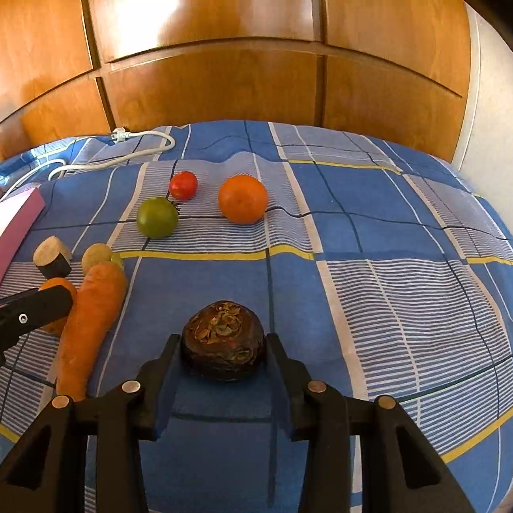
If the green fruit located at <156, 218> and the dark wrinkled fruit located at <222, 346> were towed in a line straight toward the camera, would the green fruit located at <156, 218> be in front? No.
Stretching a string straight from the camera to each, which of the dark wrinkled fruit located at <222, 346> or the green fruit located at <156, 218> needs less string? The dark wrinkled fruit.
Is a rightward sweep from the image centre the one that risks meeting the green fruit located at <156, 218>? No.
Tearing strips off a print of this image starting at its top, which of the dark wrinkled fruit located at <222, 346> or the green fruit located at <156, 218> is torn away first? The green fruit.
